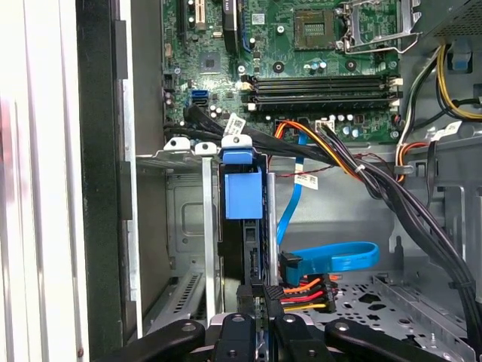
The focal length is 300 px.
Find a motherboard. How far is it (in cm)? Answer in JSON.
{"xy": [263, 60], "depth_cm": 31.1}
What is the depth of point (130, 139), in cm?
16.2
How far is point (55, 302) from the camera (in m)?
0.336
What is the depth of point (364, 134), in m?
0.310
